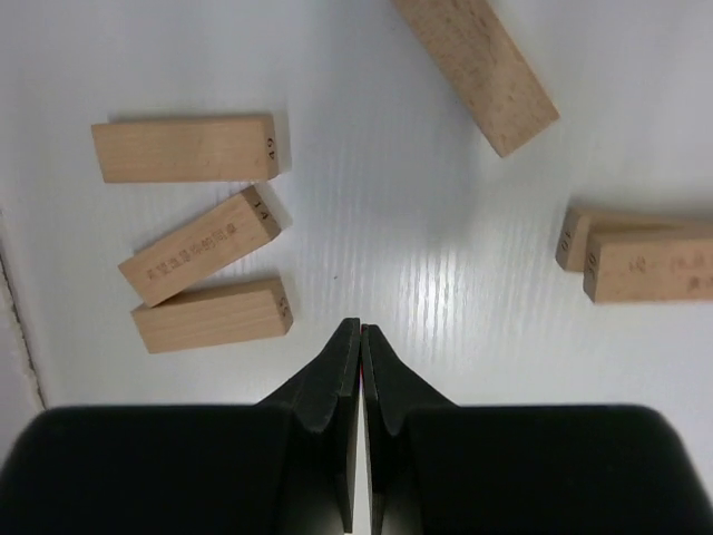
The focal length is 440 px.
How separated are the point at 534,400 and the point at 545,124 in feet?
0.44

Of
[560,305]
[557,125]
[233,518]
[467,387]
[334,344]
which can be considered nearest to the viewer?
[233,518]

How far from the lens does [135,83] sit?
18.3 cm

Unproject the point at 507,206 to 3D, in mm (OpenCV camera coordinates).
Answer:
(60, -28, 184)

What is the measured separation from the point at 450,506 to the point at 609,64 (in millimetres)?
181

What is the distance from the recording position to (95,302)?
0.744 ft

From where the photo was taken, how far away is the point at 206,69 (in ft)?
0.58

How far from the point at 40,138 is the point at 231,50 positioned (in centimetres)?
10.0

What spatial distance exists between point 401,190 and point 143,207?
0.12 m

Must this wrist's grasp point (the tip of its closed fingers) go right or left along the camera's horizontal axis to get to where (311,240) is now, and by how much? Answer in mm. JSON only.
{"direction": "left", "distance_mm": 22}

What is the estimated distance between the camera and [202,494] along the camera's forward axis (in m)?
0.03

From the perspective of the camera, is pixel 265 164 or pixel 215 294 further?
pixel 215 294

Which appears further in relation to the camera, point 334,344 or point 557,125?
point 557,125

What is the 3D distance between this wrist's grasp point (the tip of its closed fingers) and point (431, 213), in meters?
0.07

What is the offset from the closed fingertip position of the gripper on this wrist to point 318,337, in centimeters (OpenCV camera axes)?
(-2.0, 1.0, 7.0)

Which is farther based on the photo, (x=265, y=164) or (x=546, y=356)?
(x=546, y=356)

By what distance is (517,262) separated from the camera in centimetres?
19.3

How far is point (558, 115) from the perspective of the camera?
0.16m

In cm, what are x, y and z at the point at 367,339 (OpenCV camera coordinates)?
(0.1, 1.9, 12.5)

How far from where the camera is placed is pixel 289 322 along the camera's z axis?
0.21 meters

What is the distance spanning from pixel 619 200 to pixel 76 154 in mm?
238

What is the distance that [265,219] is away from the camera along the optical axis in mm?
191

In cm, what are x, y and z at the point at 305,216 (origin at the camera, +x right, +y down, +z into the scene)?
(-2.6, -2.5, 19.7)

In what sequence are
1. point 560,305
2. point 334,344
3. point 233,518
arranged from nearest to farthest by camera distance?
point 233,518, point 334,344, point 560,305

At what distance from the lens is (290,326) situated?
0.698 ft

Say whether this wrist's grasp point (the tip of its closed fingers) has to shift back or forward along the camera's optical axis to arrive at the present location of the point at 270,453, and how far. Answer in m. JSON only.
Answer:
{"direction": "back", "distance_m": 0.114}
